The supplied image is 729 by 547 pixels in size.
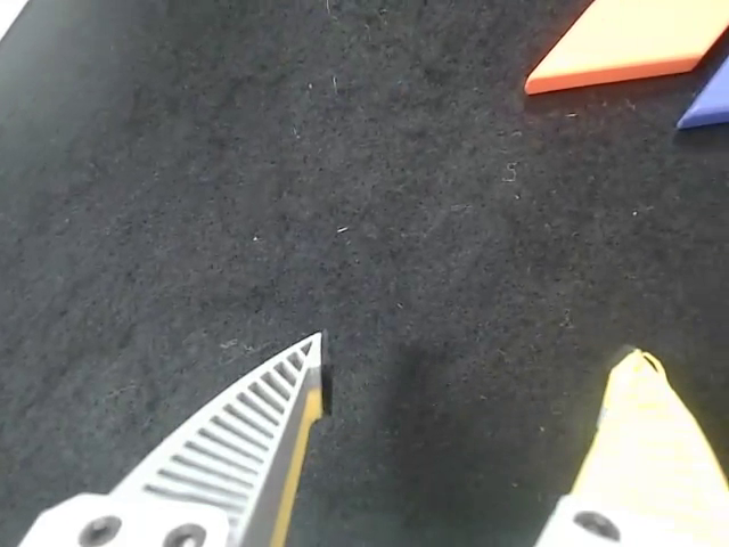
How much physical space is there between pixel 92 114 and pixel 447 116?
0.12 metres

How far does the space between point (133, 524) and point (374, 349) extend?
0.09 m

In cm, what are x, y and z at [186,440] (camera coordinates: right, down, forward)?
(-3.0, 3.1, 9.3)

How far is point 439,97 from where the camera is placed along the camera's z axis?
6.45 inches

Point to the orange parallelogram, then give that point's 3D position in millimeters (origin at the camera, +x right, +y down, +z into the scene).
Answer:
[632, 39], at (82, -67, 152)

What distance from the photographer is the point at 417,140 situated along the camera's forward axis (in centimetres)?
16.1

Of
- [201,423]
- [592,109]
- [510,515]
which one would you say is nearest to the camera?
[201,423]

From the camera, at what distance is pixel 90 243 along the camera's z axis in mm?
167

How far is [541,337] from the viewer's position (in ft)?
0.47

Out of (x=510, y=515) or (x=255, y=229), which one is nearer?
(x=510, y=515)

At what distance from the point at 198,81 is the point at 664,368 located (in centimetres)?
16.6

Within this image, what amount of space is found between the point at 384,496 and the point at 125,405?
8.0 centimetres

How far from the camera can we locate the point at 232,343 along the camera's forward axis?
154 mm

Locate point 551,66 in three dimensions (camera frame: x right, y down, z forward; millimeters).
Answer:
(59, -59, 154)

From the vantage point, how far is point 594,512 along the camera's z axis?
0.07 meters

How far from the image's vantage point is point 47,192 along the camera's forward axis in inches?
6.84

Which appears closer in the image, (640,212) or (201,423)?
(201,423)

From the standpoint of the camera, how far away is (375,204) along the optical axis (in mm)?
158
